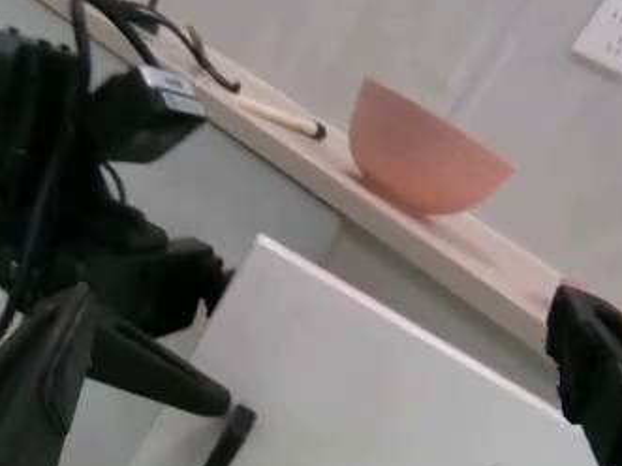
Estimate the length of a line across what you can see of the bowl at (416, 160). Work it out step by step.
Real span ≈ 12.3 cm
Endpoints: (352, 122), (482, 199)
Span in pixels = √((482 − 352)² + (199 − 122)²) = 151 px
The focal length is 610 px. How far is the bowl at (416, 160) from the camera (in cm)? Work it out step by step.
Depth = focal length × real span ÷ span in pixels = 610 × 12.3 ÷ 151 = 49.7 cm
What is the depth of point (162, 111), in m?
0.267
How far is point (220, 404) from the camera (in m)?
0.252
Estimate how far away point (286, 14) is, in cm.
114.7
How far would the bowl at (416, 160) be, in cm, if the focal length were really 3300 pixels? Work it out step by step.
Depth = focal length × real span ÷ span in pixels = 3300 × 12.3 ÷ 151 = 268.8 cm
